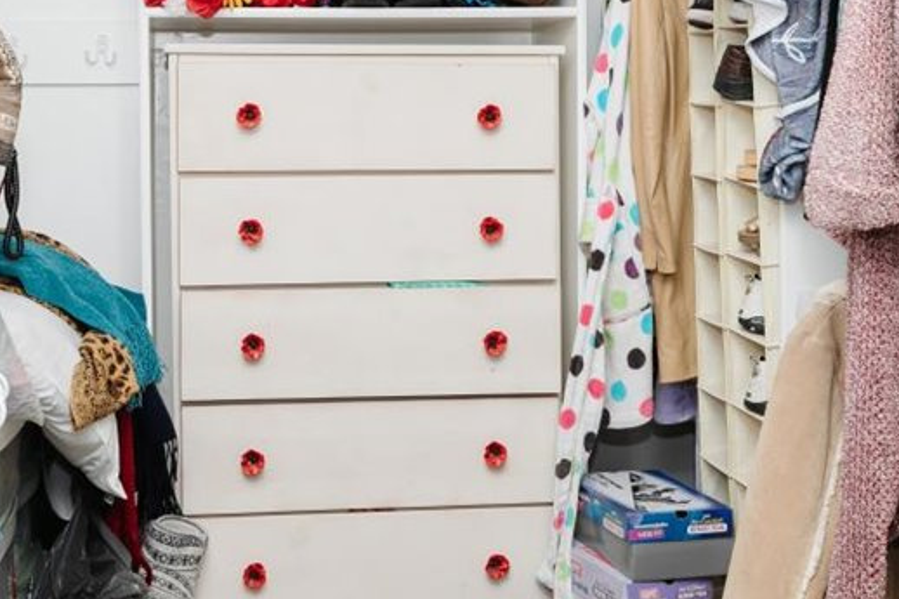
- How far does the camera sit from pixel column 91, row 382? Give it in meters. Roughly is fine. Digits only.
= 2.76
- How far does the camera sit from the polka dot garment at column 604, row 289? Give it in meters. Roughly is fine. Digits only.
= 3.44
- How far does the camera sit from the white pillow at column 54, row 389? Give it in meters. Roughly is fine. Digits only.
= 2.70
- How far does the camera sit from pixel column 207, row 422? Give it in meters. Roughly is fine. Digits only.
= 3.40
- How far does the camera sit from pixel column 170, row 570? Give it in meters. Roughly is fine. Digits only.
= 3.23
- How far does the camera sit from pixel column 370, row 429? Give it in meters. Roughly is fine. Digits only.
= 3.43
